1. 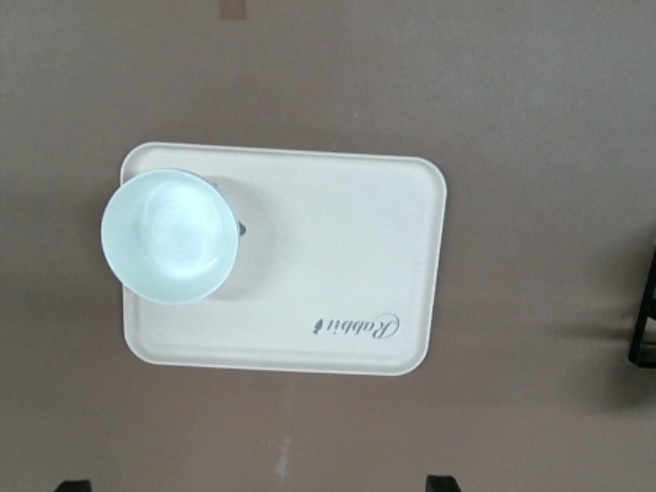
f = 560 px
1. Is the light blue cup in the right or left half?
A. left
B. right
A
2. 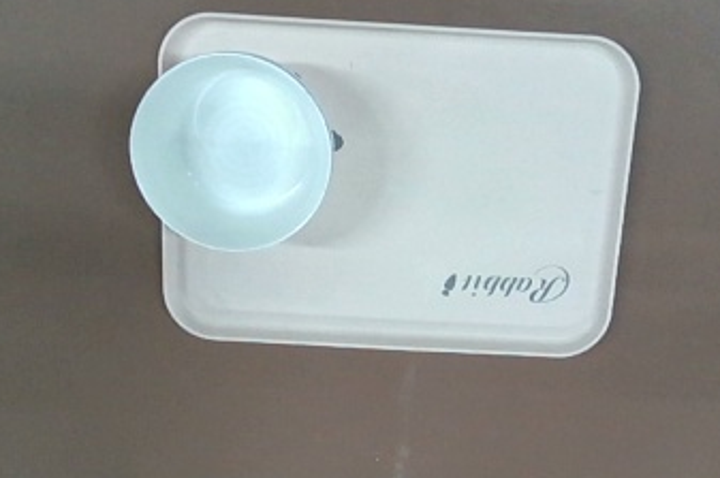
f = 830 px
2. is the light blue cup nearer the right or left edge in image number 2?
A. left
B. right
A
